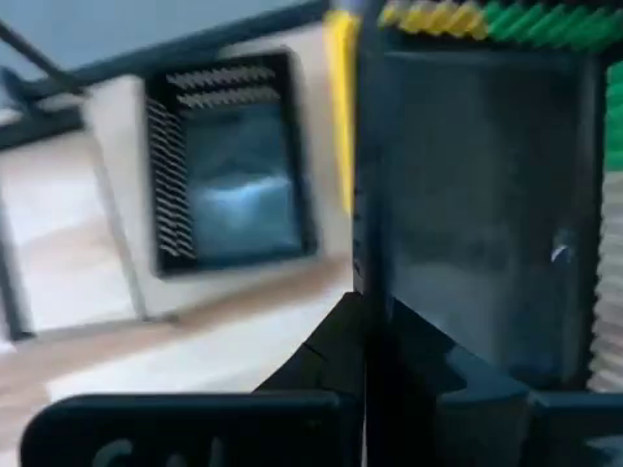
Taking depth into account, the point at (140,174) and the point at (597,397) are 0.36 m apart.
Straight-line distance, the point at (332,288) to the point at (25,397): 0.28 m.
Judging by eye, the point at (230,349) is 0.37 m from the camera.
The distance from the point at (230,349) to the point at (482,324) is 0.27 m.
The point at (597,397) and the point at (242,187) differ in depth, and the closer of them is the point at (597,397).
